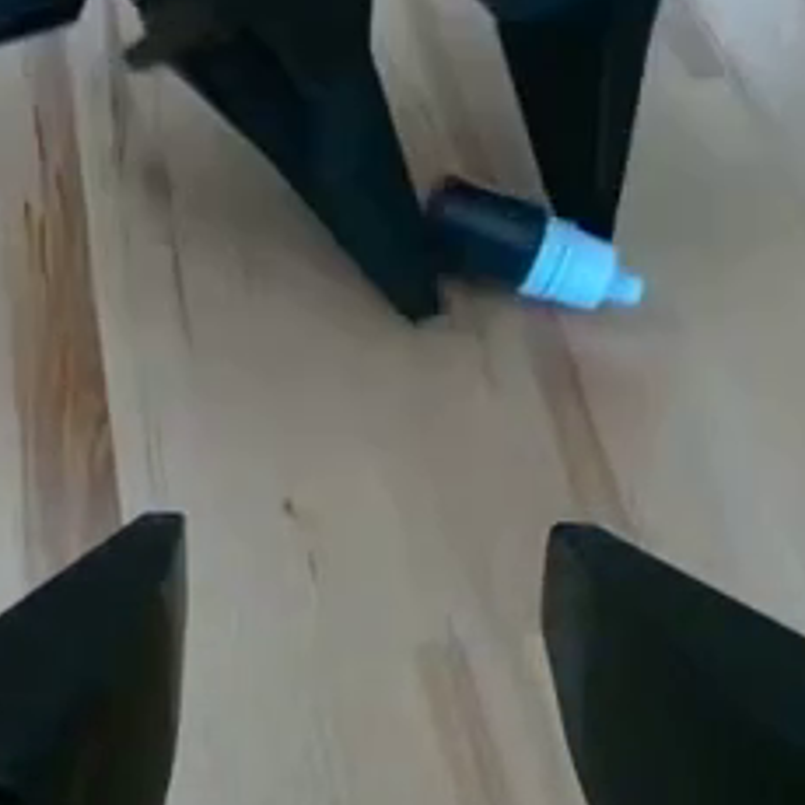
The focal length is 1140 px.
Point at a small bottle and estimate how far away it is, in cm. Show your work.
Location: (512, 246)
Edge pixels: (521, 293), (549, 210)
Span in the image = √((549 - 521)² + (293 - 210)²) = 88 px
Actual span ≈ 1.9 cm
Depth = focal length × actual span / span in the image = 1140 × 1.9 / 88 = 24.6 cm
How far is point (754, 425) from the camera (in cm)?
25.5
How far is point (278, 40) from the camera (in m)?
0.209
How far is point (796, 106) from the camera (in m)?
0.325
